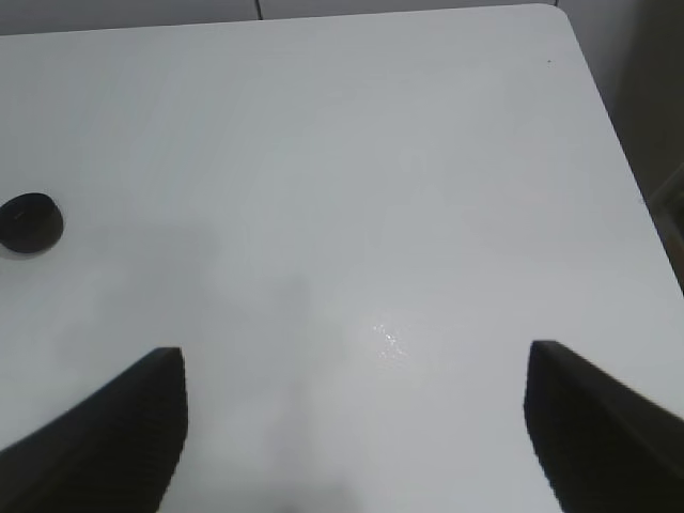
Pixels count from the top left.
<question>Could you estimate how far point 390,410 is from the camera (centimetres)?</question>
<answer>35.2 centimetres</answer>
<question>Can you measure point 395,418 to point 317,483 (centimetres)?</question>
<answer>6.3 centimetres</answer>
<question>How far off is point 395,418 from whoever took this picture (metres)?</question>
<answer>0.349 metres</answer>
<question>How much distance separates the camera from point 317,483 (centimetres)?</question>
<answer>32.8 centimetres</answer>
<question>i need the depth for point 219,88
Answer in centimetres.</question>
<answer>53.6 centimetres</answer>
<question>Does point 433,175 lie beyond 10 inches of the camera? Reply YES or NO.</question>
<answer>YES</answer>
